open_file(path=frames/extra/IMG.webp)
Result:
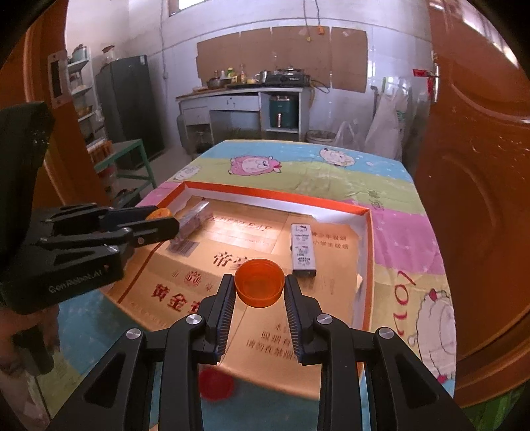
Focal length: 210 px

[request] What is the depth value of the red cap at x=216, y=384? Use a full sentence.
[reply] The distance from the camera to the red cap at x=216, y=384 is 129 mm.
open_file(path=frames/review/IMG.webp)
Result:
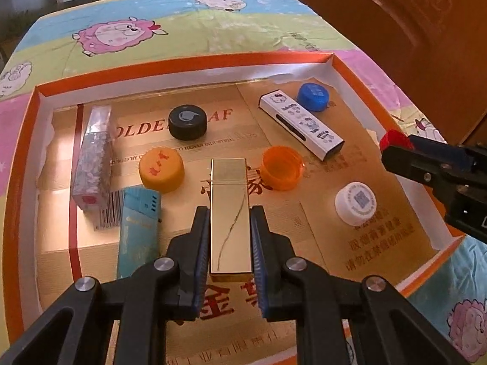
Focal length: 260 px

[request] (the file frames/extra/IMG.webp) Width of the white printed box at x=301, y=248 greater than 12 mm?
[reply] yep
